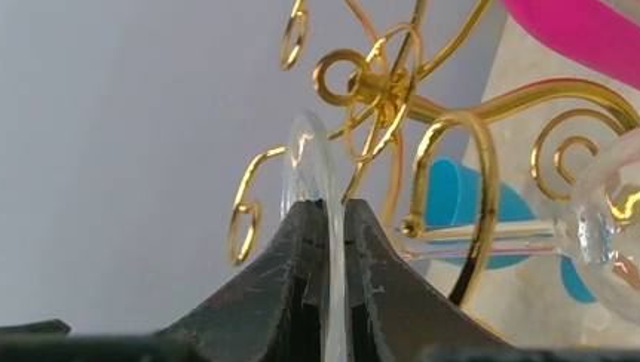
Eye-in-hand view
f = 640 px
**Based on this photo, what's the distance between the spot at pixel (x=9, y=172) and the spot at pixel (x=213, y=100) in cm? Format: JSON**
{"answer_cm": 24.8}

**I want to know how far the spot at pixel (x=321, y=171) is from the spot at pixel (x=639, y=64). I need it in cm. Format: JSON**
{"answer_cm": 21.5}

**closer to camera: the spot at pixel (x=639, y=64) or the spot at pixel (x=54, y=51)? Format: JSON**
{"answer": "spot at pixel (x=639, y=64)"}

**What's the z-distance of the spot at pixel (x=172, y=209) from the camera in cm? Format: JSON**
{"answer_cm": 81.4}

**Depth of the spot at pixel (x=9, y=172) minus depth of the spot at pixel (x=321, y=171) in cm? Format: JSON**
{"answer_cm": 62.2}

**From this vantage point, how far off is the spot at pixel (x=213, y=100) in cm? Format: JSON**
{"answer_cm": 80.9}

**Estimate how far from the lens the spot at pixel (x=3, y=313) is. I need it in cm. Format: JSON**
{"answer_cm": 78.2}

